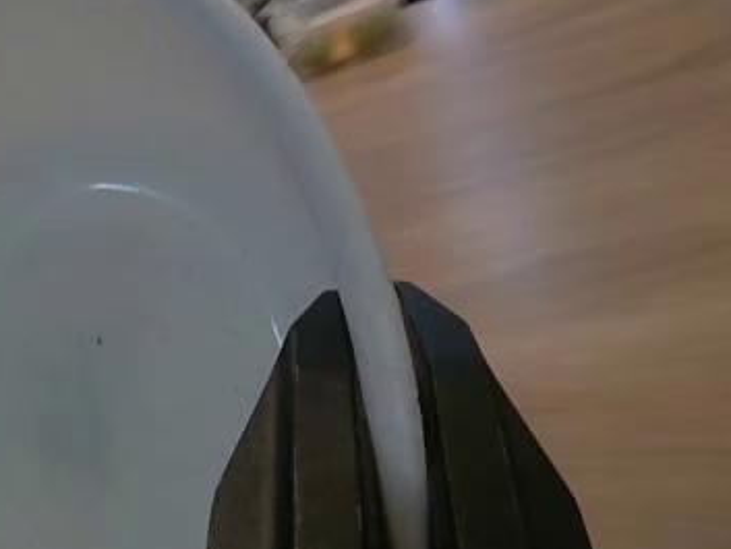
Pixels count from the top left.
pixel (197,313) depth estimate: 12.5 cm
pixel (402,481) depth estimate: 7.3 cm
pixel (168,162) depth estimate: 12.2 cm
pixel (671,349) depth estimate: 30.2 cm
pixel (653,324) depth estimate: 31.6 cm
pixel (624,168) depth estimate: 42.0 cm
